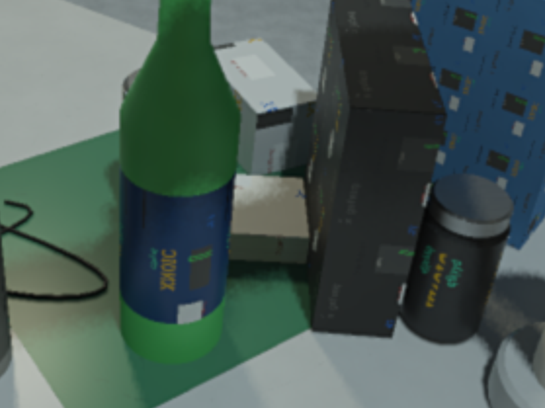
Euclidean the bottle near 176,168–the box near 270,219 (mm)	208
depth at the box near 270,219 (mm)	714
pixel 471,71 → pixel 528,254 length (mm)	167
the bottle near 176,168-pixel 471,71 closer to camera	bottle near 176,168
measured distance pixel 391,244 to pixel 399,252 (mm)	9
